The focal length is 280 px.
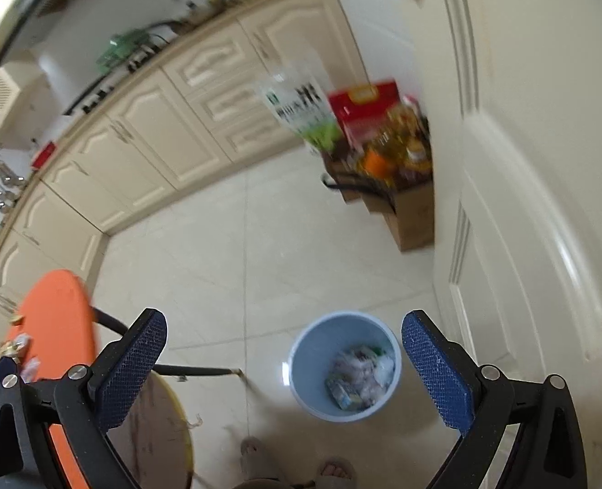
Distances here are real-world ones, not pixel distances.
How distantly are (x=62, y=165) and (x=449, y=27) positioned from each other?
1955 millimetres

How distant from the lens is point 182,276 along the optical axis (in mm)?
1299

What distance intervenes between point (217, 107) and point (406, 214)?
0.993 meters

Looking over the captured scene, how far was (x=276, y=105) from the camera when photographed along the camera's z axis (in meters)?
1.143

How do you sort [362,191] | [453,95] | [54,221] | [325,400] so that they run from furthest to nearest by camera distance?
[54,221], [362,191], [325,400], [453,95]

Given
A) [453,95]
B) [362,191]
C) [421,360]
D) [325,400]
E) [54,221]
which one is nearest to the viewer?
[421,360]

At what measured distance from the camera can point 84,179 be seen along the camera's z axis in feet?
4.455

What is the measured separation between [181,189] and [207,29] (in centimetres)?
95.6

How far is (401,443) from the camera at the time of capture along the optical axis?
0.604 metres

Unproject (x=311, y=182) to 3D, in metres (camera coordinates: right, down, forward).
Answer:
(0.050, -0.287, 1.290)

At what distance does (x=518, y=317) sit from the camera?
240mm

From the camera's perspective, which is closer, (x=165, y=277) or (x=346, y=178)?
(x=346, y=178)

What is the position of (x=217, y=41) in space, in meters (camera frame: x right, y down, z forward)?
(-0.343, -0.861, 0.931)

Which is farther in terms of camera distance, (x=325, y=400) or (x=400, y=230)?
(x=400, y=230)

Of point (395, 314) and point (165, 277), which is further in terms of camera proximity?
point (165, 277)

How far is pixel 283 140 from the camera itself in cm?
139.5

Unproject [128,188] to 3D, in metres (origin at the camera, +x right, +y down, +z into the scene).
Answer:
(-1.063, -0.341, 1.486)

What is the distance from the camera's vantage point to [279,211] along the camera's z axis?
1.273 meters

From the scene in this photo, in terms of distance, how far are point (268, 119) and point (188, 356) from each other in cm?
114.7

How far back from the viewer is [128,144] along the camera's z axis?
1250 millimetres

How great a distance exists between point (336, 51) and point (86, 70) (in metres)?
1.635

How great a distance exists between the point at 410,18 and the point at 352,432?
919 mm

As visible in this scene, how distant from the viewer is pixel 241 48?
976 mm
